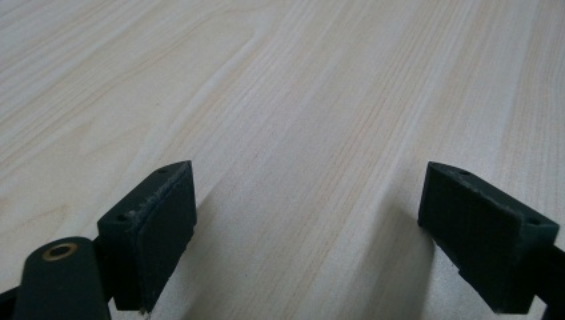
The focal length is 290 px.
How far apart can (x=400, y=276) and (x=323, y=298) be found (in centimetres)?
2.7

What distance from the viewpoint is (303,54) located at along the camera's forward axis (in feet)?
0.466

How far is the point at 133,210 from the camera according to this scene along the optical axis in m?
0.063

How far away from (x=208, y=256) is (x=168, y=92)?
7.6 centimetres

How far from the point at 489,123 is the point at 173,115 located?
0.136 m

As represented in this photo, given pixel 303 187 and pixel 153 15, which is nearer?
pixel 303 187

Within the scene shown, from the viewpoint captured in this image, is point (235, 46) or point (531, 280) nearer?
point (531, 280)

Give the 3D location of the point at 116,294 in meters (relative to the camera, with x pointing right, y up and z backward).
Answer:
(-0.036, -0.030, -0.063)

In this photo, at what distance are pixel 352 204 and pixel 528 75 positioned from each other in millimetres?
113

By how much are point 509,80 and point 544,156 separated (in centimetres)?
4.1

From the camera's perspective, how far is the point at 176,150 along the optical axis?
0.116 meters

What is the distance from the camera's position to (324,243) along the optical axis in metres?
0.099

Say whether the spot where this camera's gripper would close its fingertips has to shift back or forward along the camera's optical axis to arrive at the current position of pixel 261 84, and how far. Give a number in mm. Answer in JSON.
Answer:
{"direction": "forward", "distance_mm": 20}

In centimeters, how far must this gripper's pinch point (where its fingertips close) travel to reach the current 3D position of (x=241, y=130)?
3.4

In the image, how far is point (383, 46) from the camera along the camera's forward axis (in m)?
0.145

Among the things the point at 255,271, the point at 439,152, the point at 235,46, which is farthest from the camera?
the point at 235,46

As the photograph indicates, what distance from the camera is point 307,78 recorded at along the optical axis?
13.5cm

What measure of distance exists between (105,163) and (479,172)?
14.6 centimetres

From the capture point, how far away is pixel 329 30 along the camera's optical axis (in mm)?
151

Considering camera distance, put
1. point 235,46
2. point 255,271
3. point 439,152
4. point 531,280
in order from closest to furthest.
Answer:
point 531,280, point 255,271, point 439,152, point 235,46

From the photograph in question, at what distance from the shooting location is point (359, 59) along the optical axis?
0.141 m

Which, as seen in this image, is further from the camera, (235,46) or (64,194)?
(235,46)

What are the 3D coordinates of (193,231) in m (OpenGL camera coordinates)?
(-0.030, -0.025, -0.101)

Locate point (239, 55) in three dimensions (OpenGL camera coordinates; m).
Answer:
(-0.021, 0.051, -0.141)

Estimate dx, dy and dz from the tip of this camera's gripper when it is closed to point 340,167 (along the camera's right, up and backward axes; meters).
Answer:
(0.012, 0.004, 0.000)

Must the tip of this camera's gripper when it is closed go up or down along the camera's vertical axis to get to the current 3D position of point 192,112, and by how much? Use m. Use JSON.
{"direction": "up", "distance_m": 0.027}

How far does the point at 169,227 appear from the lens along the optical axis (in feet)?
0.240
